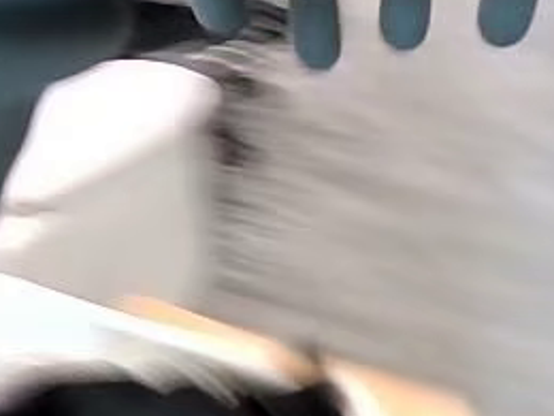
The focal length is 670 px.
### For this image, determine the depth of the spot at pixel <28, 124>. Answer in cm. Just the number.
10.0

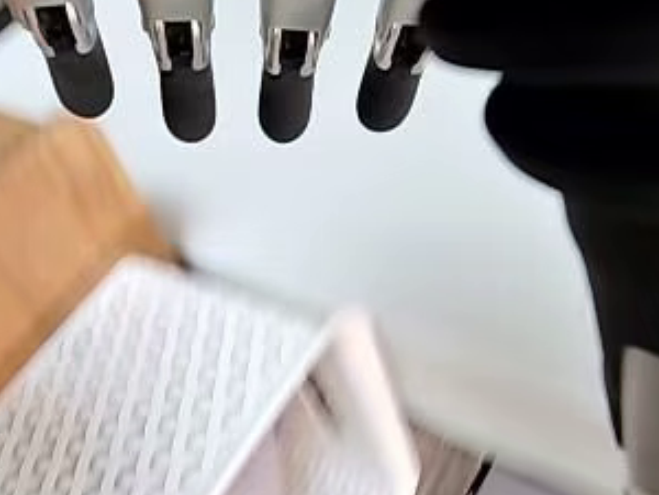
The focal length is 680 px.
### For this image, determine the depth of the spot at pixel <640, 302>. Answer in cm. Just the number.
6.9

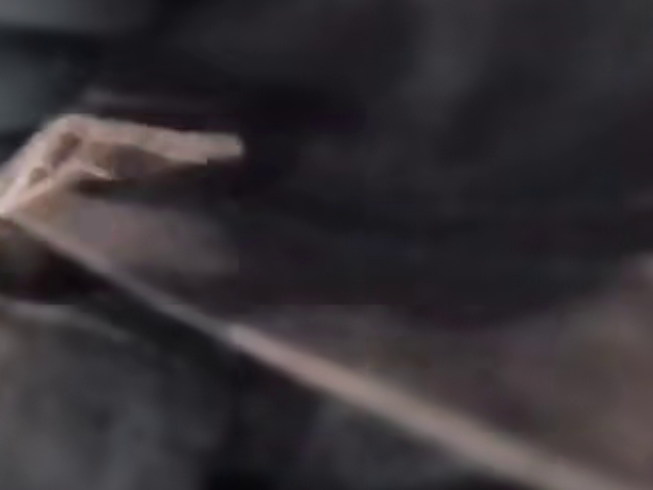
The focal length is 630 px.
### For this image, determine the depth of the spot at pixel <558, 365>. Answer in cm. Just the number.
7.4

